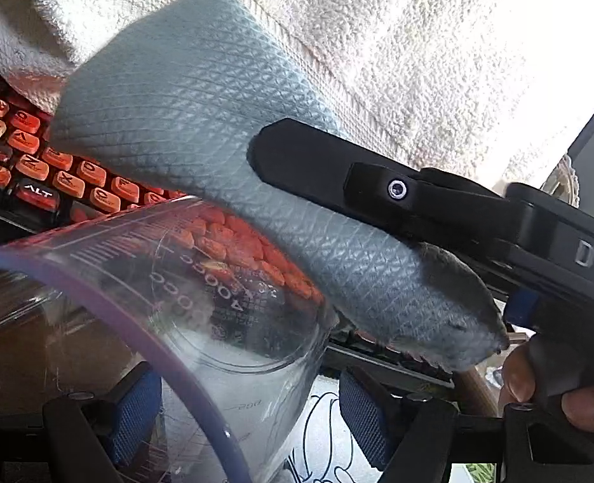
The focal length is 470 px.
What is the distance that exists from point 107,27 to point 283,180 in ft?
0.481

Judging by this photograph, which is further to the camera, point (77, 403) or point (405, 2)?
point (405, 2)

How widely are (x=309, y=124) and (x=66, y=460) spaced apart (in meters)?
0.106

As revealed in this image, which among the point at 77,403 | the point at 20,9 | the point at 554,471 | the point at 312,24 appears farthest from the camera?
the point at 312,24

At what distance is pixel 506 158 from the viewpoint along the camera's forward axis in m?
0.427

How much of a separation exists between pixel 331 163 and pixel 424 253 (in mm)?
36

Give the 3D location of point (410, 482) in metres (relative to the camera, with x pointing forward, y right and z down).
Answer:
(0.070, 0.020, 0.039)

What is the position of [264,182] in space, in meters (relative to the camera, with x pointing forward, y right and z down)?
(0.125, -0.008, -0.016)

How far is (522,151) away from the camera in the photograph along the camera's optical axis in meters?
0.433

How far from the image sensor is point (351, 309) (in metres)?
0.129

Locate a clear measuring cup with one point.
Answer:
[189, 304]

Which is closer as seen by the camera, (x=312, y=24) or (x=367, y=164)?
(x=367, y=164)

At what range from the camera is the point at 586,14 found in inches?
14.41

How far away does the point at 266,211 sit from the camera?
0.404 feet

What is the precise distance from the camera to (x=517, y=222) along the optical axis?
0.359 feet

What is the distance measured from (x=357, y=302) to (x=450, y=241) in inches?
1.18

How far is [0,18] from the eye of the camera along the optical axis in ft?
0.555

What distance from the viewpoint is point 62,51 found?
182 mm
